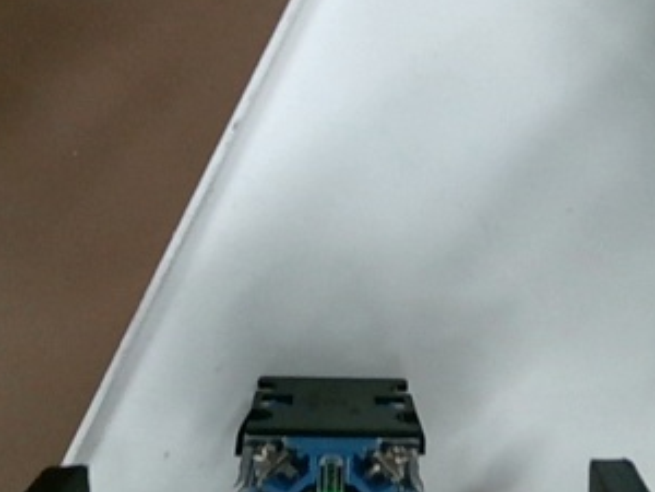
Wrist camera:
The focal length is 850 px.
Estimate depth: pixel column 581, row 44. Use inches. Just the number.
6.7

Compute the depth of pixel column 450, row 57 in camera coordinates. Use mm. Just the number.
170

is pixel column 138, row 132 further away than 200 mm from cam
yes

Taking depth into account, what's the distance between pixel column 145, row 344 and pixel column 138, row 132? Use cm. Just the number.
22.3

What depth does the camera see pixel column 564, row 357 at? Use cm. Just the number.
18.6

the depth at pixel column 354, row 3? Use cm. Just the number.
16.5

